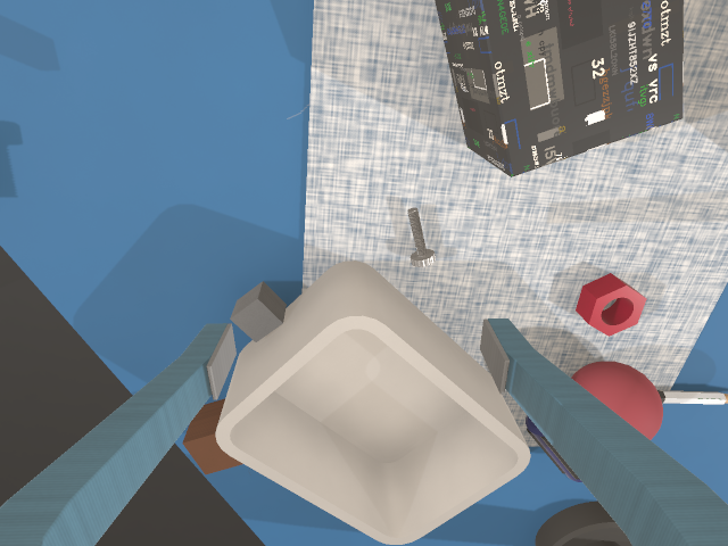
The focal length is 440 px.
Say whether the cube located at <258, 312> is located less than 0.5 metres from the camera that shot this.
=> yes
Check the photo: how much farther is the bin located at <370, 411> than the bolt located at <418, 234>? Measure in metres.
=> approx. 0.066 metres
Estimate depth: the nut located at <617, 312>. Measure in metres.
=> approx. 0.282 metres
When you look at this photo, can you tell me which of the two, the block located at <206, 440> or the pencil located at <693, 397>, is positioned farther away from the camera that took it?
=> the pencil
